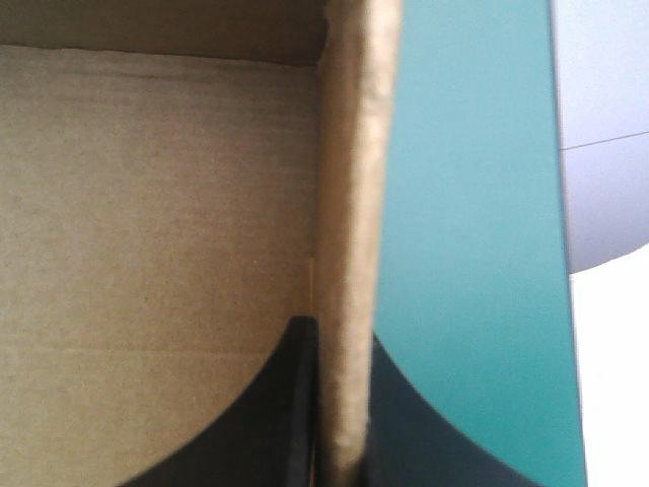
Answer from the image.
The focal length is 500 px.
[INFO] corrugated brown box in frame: yep
